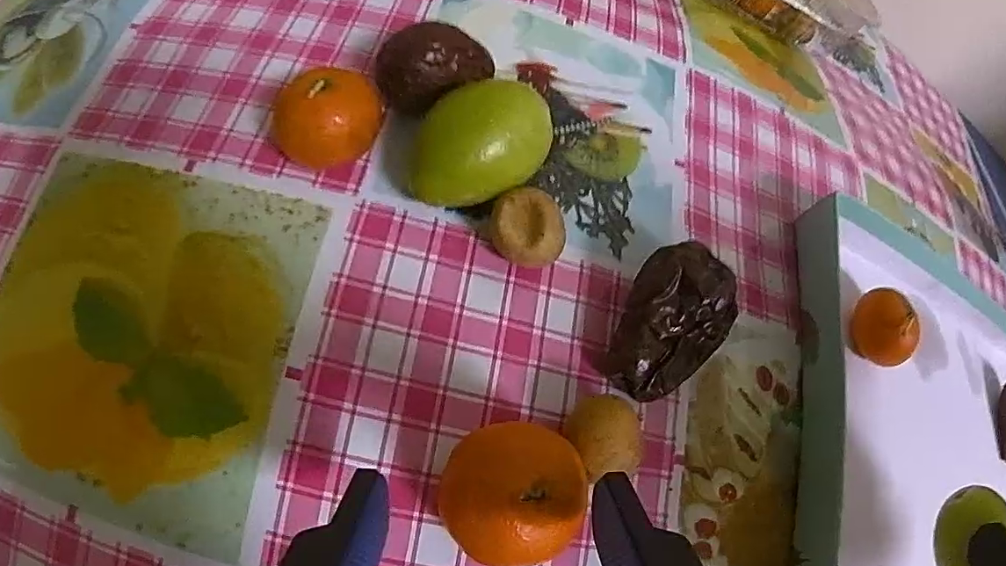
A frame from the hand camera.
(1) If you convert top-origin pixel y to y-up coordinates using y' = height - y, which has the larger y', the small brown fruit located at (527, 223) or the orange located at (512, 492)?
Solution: The small brown fruit
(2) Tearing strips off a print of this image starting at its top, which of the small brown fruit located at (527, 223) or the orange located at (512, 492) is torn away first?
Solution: The small brown fruit
